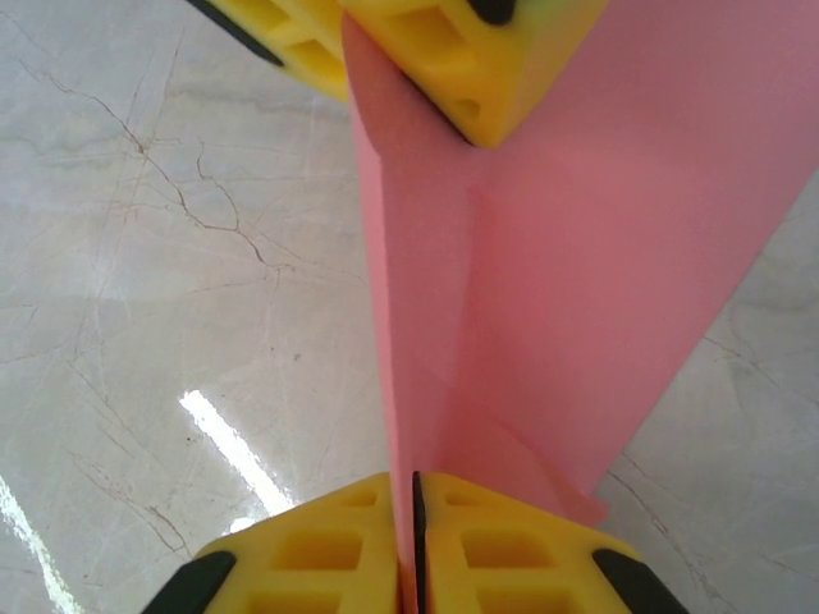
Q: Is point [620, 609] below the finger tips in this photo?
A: Yes.
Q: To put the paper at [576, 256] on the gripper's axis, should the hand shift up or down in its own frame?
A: Up.
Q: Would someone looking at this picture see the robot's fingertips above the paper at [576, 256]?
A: No.
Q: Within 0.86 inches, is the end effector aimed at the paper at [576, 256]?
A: No.
